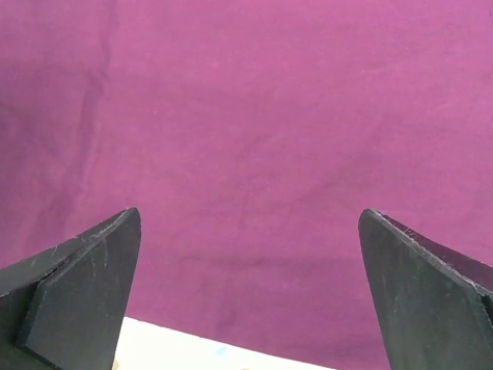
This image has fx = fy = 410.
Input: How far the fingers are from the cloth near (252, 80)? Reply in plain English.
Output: Close to 17.1 cm.
